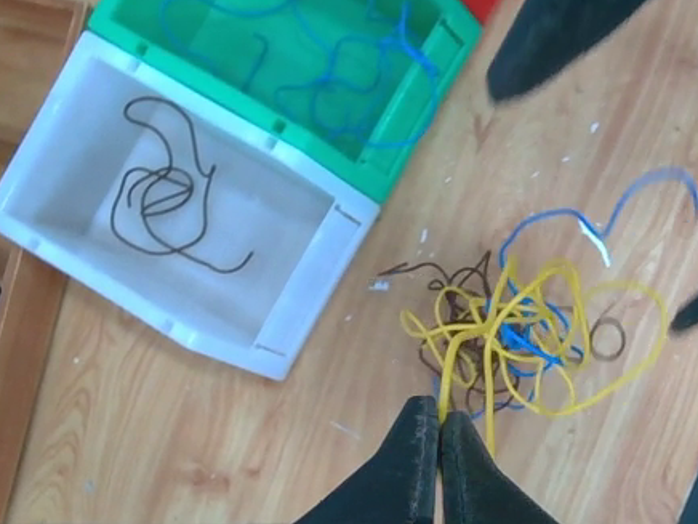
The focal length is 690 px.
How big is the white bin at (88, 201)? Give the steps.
Real size ≈ 18.6 cm
Opposite edges: (31, 128), (328, 297)
Apparent size = sqrt((328 - 31)^2 + (297 - 128)^2) = 342 px
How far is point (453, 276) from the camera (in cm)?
43.6
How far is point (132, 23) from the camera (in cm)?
38.8
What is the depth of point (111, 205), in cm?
44.6
